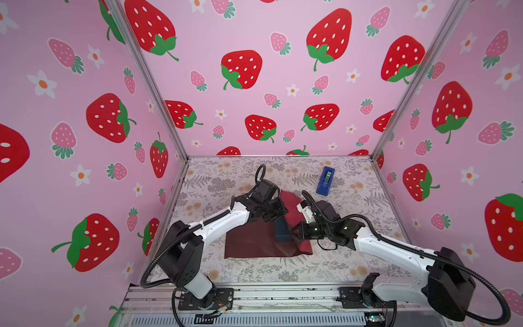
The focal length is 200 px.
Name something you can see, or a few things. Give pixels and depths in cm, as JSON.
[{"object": "blue tape dispenser", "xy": [324, 185], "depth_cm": 102.0}]
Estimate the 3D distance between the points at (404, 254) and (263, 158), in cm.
88.6
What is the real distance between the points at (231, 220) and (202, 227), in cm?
8.9
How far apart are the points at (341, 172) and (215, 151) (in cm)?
77.7
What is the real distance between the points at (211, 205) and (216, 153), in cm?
38.4
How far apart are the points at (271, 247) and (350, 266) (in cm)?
33.8
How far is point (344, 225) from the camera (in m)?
0.612
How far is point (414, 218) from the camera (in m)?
0.934
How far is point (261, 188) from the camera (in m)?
0.676
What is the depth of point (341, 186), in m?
1.100
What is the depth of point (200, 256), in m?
0.464
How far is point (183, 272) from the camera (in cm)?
43.9
